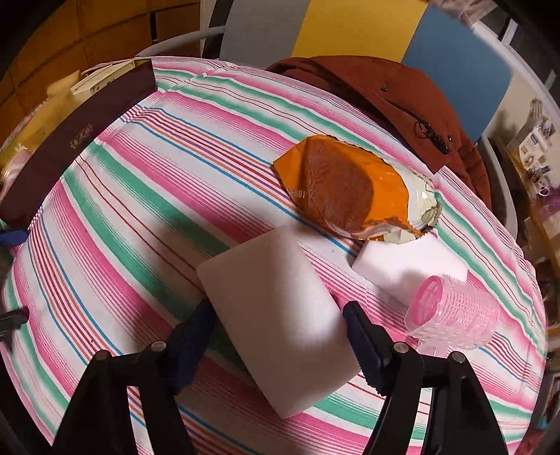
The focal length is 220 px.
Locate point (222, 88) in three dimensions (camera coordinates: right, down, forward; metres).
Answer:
(-0.072, -0.200, 0.213)

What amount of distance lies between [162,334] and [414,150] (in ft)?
1.011

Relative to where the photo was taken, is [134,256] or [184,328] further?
[134,256]

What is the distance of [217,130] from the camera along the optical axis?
0.587 ft

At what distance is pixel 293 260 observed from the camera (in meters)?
0.113

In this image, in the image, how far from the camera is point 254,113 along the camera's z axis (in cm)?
19.7

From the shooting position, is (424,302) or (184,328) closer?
(184,328)

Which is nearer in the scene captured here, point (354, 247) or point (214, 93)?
point (354, 247)

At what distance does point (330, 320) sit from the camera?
10.2 cm

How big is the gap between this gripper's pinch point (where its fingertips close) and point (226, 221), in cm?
6.6

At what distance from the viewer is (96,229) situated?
0.123 m

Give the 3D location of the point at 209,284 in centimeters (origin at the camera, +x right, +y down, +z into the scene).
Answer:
(-3.6, 2.0, 10.8)

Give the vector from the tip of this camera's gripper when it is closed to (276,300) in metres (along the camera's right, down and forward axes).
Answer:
(-0.002, -0.010, -0.025)

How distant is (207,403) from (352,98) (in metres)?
0.358

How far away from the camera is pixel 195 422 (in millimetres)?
87

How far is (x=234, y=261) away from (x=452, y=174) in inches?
12.14

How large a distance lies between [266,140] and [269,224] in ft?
0.288

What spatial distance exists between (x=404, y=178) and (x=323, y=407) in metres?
0.135

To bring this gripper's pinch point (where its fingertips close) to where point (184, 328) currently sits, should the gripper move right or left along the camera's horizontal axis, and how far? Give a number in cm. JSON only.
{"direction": "left", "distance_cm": 4.2}

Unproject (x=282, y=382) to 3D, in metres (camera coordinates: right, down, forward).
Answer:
(0.002, 0.065, 0.089)

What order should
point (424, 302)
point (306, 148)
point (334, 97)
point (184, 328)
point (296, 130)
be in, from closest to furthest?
point (184, 328) → point (424, 302) → point (306, 148) → point (296, 130) → point (334, 97)

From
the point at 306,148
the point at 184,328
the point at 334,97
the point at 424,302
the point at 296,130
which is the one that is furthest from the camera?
the point at 334,97

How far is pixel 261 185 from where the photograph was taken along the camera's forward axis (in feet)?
0.524

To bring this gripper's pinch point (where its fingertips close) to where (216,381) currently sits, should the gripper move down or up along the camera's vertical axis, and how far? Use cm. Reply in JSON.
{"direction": "down", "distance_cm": 4.1}

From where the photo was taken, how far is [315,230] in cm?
15.1

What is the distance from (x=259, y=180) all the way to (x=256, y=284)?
0.088 metres

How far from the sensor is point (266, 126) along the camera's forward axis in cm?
19.0
